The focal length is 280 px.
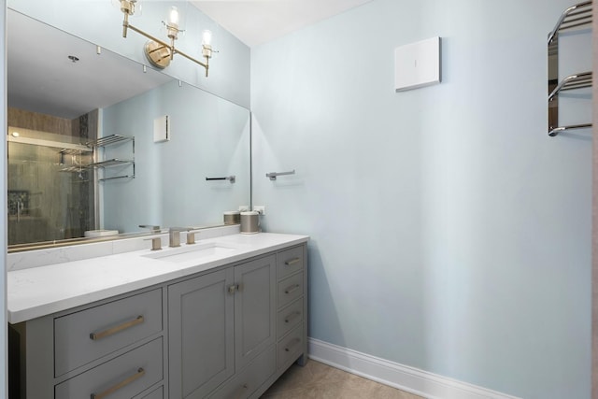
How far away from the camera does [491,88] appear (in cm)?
140

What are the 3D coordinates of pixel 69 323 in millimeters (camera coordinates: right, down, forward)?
(-645, 350, 781)

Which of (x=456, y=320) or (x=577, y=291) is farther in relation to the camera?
(x=456, y=320)

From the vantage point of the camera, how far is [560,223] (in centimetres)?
127

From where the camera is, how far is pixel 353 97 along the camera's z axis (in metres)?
1.80

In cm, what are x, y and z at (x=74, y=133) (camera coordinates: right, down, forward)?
(-100, -30, 124)

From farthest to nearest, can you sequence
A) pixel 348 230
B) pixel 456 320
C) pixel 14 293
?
pixel 348 230 > pixel 456 320 > pixel 14 293

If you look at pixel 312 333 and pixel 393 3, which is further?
pixel 312 333

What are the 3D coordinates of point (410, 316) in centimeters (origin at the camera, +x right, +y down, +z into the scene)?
(65, 68, 163)

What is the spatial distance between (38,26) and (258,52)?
1400 mm

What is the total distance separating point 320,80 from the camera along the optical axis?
1.93 m

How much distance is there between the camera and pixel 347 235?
1.84m

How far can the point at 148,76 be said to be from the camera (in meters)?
1.55

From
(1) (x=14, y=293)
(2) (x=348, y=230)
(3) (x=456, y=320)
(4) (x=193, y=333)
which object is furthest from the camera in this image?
(2) (x=348, y=230)

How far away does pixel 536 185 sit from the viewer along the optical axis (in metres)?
1.32

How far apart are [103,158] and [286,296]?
1.23m

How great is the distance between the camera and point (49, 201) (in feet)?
3.82

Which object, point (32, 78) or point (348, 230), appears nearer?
point (32, 78)

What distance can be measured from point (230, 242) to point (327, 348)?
99cm

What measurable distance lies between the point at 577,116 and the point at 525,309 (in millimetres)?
920

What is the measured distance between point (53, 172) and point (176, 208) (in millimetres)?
641

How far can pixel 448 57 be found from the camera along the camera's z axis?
4.94 ft

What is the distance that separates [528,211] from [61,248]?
83.8 inches
